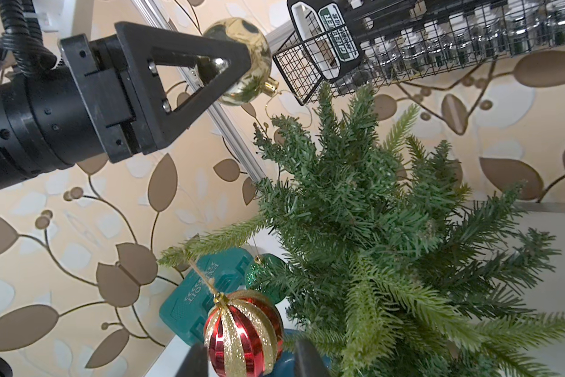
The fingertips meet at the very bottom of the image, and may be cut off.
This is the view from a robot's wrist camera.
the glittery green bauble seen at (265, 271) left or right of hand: Right.
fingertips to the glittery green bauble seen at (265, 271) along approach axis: 7.6 in.
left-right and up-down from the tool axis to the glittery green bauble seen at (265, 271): Right: 0.8 in and down: 5.3 in.
